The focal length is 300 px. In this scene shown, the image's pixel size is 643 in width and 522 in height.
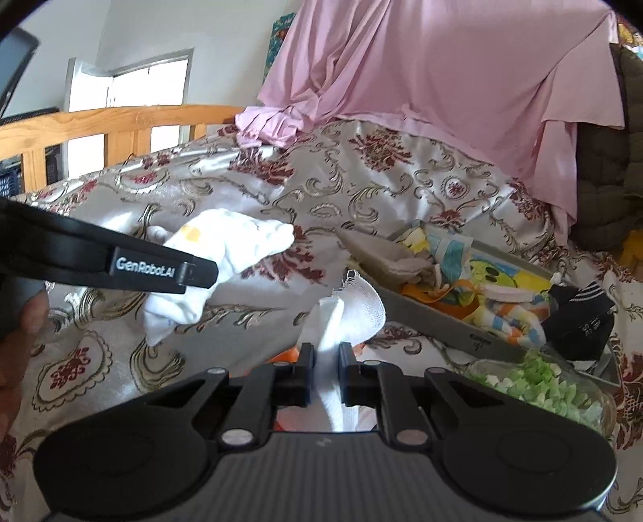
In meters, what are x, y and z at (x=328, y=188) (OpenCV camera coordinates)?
(0.006, -0.171, 0.545)

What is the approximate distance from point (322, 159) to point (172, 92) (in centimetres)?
131.8

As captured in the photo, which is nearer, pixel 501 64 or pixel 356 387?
pixel 356 387

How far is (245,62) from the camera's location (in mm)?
1060

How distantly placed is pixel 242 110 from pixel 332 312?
0.864 metres

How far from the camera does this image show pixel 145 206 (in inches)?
10.37

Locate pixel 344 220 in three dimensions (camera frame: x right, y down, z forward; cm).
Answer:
(3.2, -9.7, 48.8)

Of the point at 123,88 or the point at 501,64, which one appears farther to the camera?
the point at 123,88

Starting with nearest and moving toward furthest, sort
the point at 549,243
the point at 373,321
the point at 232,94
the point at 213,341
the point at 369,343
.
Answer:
the point at 373,321
the point at 213,341
the point at 369,343
the point at 549,243
the point at 232,94

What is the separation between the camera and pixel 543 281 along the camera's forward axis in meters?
0.406

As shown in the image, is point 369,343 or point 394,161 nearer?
point 369,343

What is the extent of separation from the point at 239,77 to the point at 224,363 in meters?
1.367

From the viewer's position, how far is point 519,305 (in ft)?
0.820

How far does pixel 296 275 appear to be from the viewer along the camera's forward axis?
325 millimetres

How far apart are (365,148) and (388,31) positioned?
0.617 metres

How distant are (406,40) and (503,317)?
3.307 feet

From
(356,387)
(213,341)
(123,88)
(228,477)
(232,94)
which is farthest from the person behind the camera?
(123,88)

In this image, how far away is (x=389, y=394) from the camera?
0.242ft

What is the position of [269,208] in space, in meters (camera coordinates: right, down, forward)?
(-0.095, -0.120, 0.492)

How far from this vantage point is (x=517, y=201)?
1.770 feet

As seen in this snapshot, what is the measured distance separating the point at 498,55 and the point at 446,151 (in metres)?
0.554

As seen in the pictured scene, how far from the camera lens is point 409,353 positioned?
0.875 ft

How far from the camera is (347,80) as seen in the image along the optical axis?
0.863m
